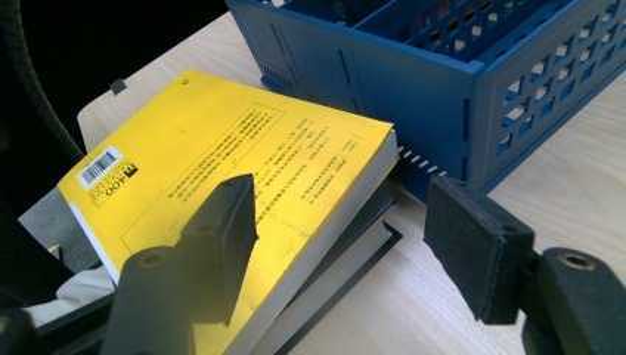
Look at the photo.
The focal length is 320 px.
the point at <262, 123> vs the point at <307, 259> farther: the point at <262, 123>
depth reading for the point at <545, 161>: 18.9 cm
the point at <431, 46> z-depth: 22.7 cm
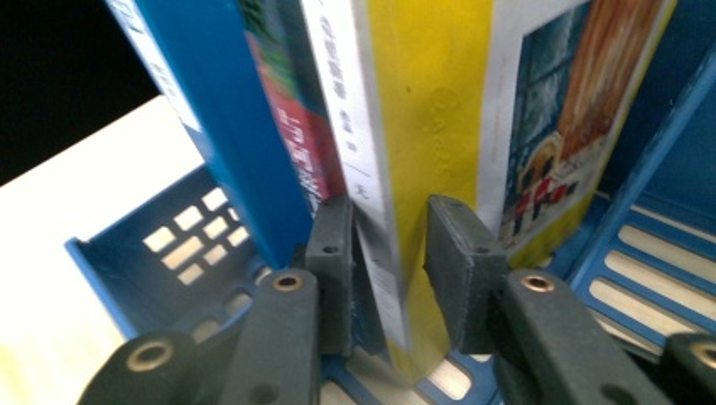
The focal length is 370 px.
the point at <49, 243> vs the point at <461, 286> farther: the point at <49, 243>
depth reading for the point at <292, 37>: 6.9 cm
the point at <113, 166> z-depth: 33.8 cm
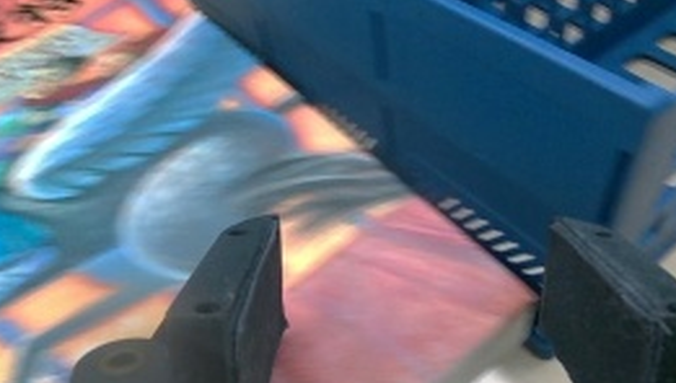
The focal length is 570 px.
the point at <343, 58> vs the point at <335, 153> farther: the point at <343, 58>
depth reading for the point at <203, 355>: 6.9 cm
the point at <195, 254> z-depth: 11.5 cm
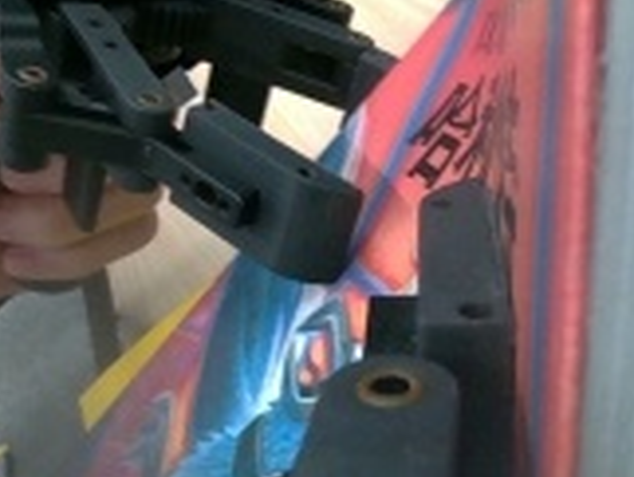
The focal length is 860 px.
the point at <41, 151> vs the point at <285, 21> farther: the point at <285, 21>
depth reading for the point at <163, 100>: 18.1 cm
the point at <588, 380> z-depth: 6.3 cm
